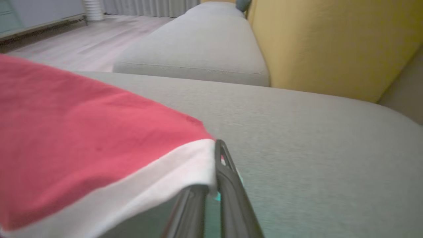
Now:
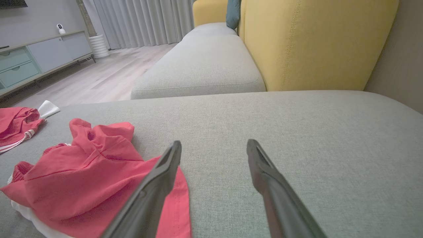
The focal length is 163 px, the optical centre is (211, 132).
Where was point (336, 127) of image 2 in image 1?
[355, 148]
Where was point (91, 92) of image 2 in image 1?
[76, 57]
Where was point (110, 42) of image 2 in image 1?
[107, 5]
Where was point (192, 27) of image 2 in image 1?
[198, 3]
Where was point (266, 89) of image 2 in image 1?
[270, 84]
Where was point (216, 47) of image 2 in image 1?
[220, 27]
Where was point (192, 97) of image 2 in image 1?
[182, 80]
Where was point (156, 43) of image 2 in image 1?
[157, 15]
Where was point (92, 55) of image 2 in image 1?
[84, 17]
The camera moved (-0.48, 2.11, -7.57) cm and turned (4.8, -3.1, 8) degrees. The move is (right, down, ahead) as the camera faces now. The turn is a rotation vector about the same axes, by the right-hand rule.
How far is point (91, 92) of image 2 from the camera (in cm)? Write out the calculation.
In image 1: (76, 57)
Lens distortion: too large to triangulate
Depth by eye ~ 163.3 cm
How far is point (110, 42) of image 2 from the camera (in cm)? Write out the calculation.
In image 1: (107, 5)
Lens distortion: too large to triangulate
Depth by eye ~ 354.0 cm
